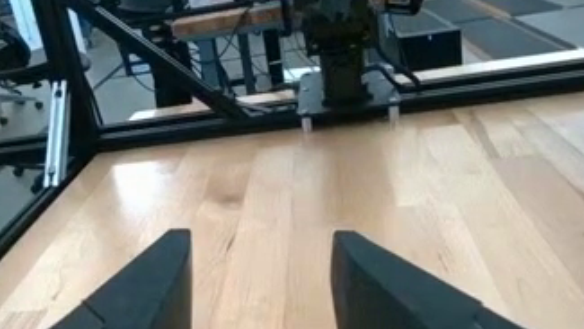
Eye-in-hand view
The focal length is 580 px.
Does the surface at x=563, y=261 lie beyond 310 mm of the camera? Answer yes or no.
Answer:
Yes.
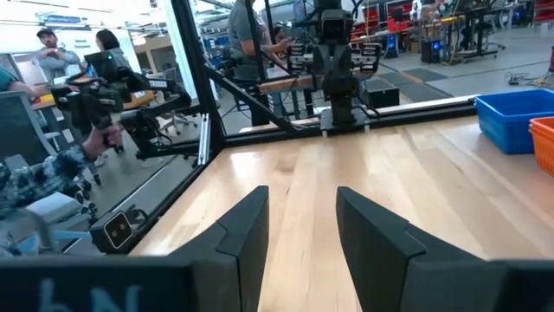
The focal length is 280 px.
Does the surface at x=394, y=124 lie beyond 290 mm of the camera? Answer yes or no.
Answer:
Yes.
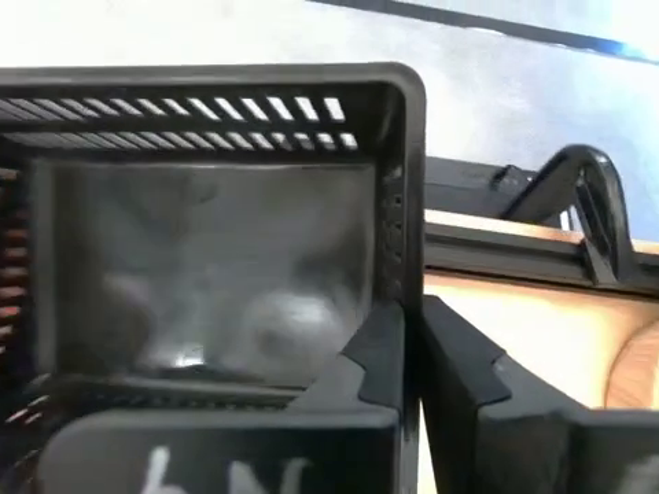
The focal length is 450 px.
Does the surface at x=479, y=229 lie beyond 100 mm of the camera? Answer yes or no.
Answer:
Yes.
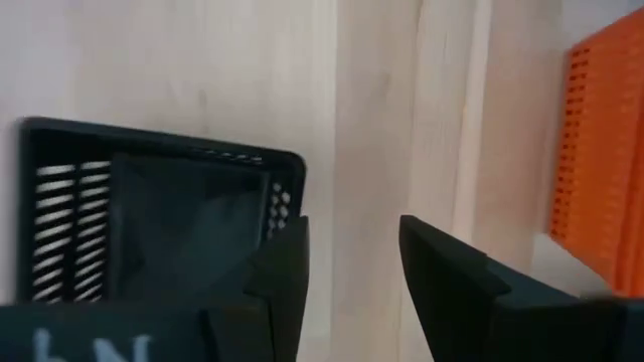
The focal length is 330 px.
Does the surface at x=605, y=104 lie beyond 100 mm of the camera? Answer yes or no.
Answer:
Yes.
